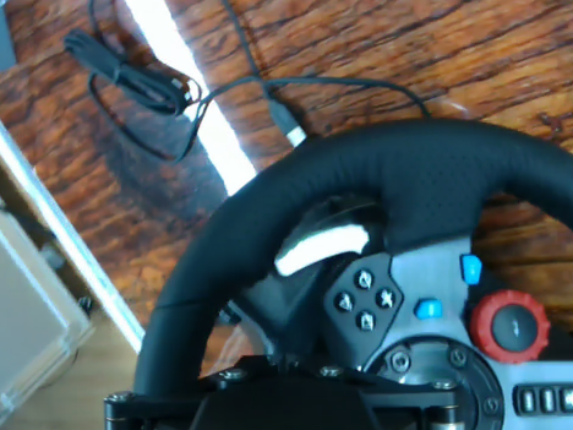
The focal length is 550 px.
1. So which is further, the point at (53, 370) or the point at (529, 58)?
point at (53, 370)
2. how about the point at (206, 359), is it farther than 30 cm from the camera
Yes.
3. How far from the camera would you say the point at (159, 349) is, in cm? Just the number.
24.0
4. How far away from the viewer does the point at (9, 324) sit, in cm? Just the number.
193.9
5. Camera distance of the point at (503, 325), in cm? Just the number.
25.9
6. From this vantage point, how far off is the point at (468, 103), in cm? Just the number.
34.7
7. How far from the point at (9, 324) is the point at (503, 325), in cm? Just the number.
201.9
